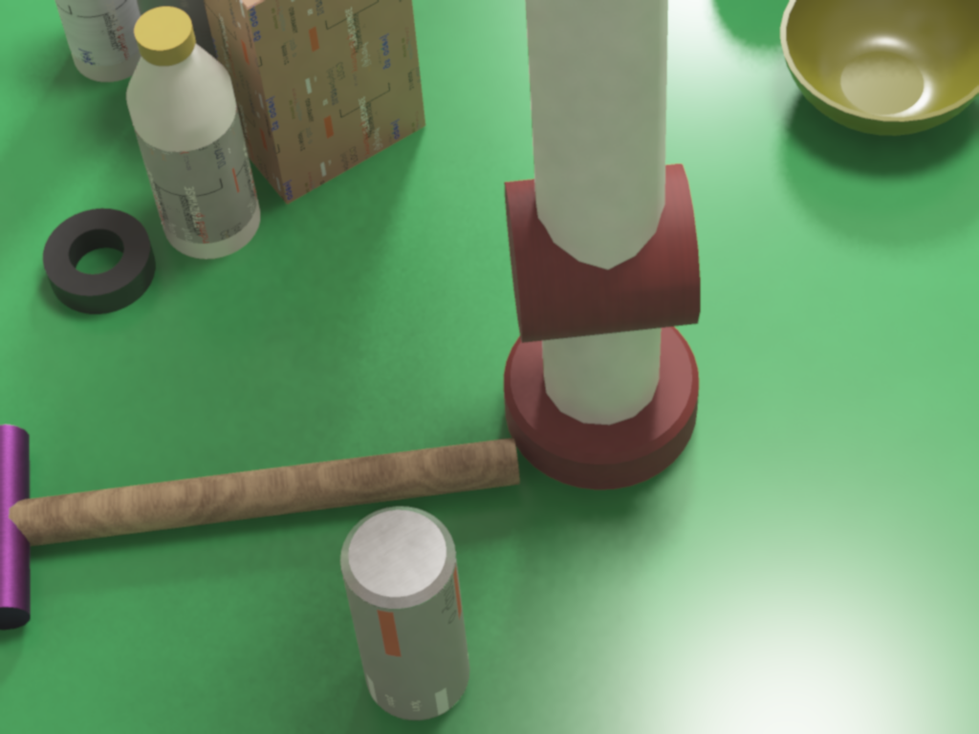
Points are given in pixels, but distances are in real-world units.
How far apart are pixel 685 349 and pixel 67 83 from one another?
43.4 cm

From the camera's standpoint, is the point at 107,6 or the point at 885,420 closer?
the point at 885,420

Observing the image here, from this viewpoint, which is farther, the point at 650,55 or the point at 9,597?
the point at 9,597

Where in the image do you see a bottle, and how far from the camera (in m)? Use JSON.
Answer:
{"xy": [191, 139], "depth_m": 1.160}

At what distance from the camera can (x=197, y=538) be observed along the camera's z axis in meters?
1.151

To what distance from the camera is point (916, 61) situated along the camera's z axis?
130.2 cm

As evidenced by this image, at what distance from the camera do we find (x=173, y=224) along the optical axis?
1230mm

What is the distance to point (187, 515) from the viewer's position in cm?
113.8

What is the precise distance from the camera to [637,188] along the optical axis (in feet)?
3.226

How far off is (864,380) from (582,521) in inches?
7.00

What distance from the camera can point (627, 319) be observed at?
103.9cm

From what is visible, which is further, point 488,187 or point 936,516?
point 488,187

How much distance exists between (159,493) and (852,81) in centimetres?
48.5

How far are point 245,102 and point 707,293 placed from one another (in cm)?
28.4

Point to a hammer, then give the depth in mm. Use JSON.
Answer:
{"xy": [219, 499], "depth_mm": 1137}

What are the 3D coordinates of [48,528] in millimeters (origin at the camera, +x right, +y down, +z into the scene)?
(-232, 85, 1135)

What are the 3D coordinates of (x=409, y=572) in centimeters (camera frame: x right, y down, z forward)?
(-3.6, 9.4, 98.4)

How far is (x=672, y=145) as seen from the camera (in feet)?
4.201

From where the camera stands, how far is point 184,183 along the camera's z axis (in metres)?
1.191
